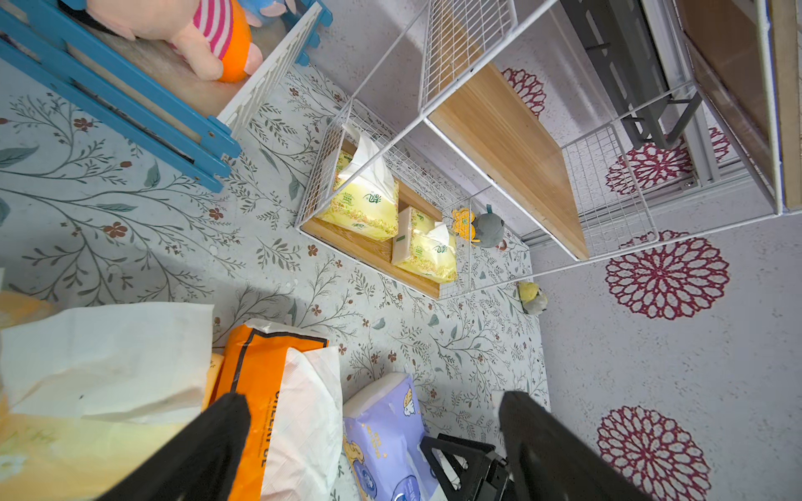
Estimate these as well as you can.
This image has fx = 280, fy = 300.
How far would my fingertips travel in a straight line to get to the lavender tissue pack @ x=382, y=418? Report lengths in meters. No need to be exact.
0.26 m
